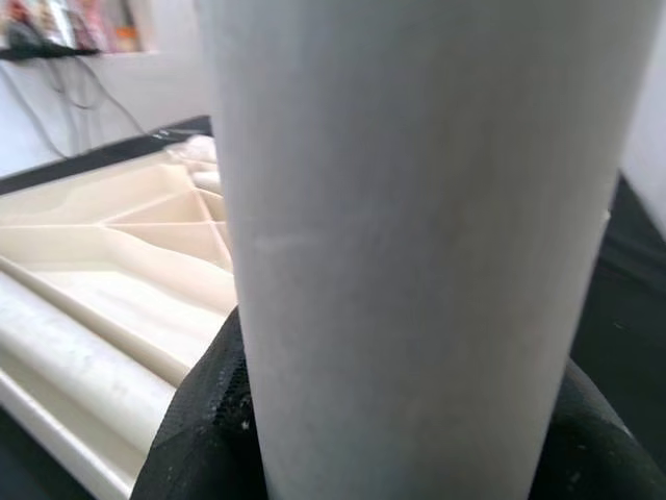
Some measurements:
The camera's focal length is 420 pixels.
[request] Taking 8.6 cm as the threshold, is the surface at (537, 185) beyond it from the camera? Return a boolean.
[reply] False
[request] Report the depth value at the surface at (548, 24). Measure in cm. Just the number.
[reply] 3.6
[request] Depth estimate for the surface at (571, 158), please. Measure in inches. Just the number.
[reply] 1.7
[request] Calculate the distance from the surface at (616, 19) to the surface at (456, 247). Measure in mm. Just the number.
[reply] 25
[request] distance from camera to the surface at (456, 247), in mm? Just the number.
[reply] 45
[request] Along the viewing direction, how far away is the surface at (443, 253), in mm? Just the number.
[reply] 45
